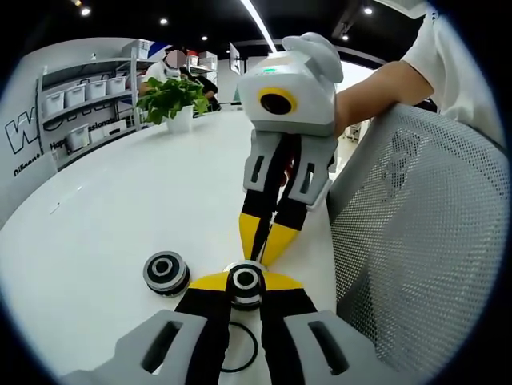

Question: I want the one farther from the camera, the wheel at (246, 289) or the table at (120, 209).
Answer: table

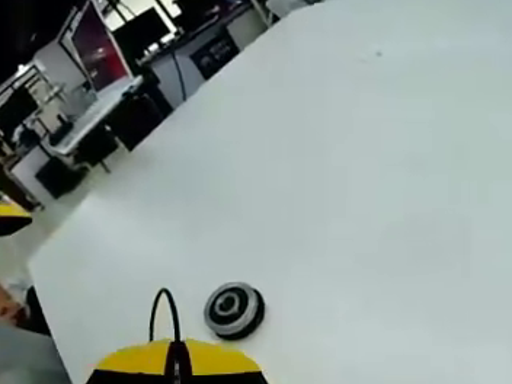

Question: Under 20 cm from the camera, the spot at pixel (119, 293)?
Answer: no

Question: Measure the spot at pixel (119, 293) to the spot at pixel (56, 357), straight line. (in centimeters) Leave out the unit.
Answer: 11.9

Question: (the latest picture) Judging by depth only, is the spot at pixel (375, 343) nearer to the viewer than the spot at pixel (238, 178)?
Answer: yes

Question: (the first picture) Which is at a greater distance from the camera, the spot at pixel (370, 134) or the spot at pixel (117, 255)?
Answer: spot at pixel (370, 134)

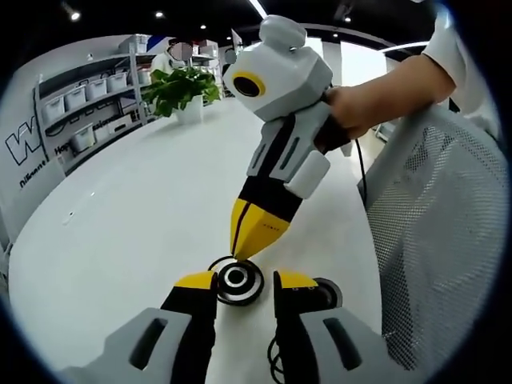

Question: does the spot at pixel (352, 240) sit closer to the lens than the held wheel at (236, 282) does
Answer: no

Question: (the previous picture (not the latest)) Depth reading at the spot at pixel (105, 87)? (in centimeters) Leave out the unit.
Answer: 76.5

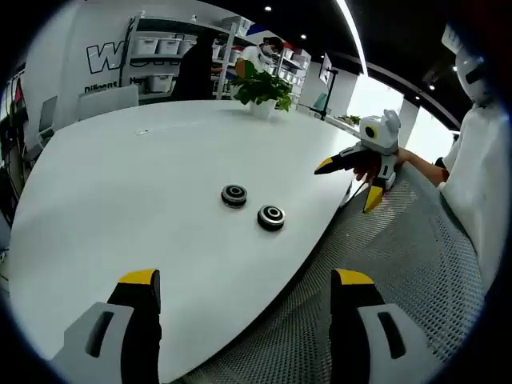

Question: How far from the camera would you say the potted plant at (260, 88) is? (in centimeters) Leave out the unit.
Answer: 77.6

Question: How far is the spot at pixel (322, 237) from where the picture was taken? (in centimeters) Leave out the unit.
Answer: 29.6

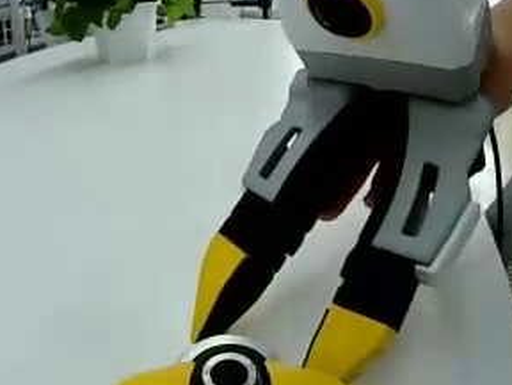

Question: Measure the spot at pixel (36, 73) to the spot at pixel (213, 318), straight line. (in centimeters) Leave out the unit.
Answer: 79.3

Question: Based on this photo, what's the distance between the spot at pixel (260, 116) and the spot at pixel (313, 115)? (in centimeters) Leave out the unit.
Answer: 27.2

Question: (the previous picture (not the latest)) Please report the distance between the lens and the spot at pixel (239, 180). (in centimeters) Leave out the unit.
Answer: 34.8

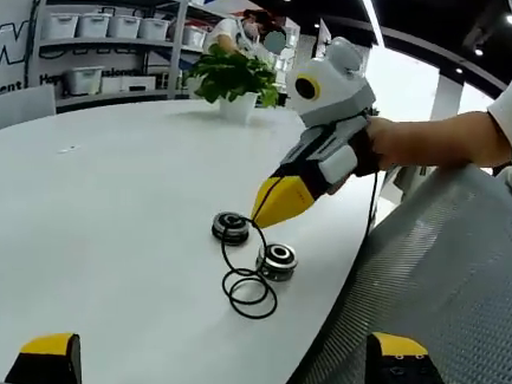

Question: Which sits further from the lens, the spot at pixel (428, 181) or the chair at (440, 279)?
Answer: spot at pixel (428, 181)

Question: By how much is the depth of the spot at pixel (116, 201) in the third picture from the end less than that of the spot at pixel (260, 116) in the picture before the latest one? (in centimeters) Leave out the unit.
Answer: 20.1

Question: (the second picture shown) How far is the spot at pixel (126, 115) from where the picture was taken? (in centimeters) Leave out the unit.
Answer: 216.9

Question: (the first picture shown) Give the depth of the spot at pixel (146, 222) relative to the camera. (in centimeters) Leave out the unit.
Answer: 19.8

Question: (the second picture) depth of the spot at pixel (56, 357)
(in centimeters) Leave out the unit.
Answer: 26.3

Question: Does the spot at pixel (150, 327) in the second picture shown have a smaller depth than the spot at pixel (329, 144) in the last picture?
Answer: no

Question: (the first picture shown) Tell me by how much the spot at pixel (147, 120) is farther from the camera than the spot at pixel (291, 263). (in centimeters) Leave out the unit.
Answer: 48.7

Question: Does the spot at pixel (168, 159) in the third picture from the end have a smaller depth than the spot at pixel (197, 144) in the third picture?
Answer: yes

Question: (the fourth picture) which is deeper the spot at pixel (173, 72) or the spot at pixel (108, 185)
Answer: spot at pixel (173, 72)

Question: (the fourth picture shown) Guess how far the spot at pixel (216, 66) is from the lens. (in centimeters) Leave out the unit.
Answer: 220.3

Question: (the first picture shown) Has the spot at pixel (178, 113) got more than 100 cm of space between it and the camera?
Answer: no

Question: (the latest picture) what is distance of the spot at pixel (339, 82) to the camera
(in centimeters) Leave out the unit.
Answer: 19.9

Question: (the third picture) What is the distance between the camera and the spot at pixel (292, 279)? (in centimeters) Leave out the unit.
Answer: 9.2

